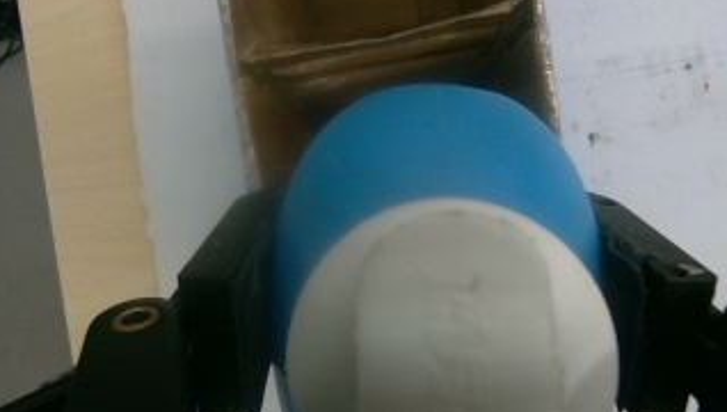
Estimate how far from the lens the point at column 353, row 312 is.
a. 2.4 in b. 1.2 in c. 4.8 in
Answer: a.
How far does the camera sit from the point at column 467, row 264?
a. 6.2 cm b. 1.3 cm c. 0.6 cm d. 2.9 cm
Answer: a.
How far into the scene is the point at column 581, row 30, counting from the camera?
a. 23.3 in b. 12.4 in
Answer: b.
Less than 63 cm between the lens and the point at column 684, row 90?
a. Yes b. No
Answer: a.
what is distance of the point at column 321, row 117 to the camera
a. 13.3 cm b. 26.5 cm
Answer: b.
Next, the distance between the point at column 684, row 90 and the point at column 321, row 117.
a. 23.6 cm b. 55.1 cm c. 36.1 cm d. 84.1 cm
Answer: a.
